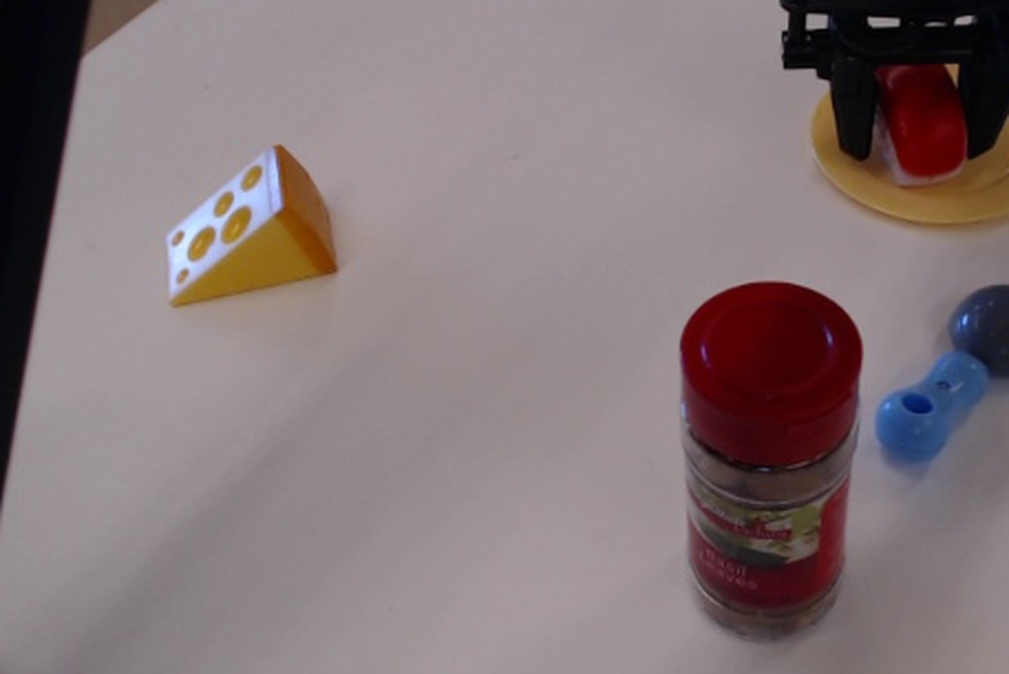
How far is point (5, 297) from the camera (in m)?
0.160
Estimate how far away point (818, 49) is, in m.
0.479
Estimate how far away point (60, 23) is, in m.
0.153
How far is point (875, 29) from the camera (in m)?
0.484
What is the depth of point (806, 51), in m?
0.480
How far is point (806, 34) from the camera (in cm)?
48.3
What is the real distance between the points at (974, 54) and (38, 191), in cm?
38.2
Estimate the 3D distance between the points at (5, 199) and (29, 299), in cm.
1.4
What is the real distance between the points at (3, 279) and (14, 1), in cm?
3.3
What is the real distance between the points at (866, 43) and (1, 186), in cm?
36.6
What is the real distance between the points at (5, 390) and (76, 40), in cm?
4.4
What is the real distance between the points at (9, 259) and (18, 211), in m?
0.006
